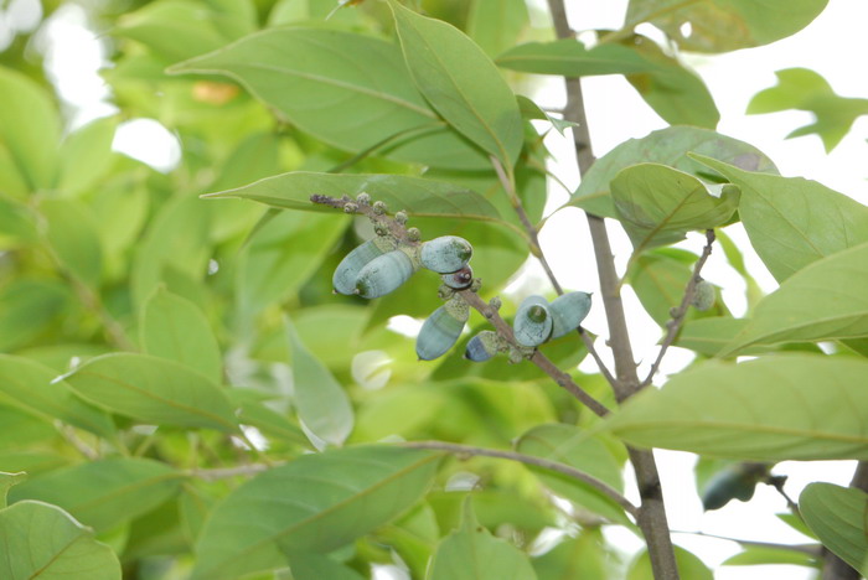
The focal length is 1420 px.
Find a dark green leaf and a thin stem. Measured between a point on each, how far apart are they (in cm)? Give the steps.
Dark green leaf: at (662, 154), depth ≈ 42.3 cm
Thin stem: at (531, 461), depth ≈ 43.2 cm
Gap across the image ≈ 10.0 cm
Depth gap = 43.2 − 42.3 = 0.9 cm
Straight-line distance = √(gap across the image² + depth gap²) = √(10.0² + 0.9²) = 10.0 cm
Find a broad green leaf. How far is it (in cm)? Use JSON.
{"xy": [341, 93], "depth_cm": 48.2}
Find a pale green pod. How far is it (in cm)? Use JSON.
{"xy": [442, 330], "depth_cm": 40.3}
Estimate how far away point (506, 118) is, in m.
0.433
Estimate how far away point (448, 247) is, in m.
0.382
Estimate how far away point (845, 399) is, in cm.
33.1
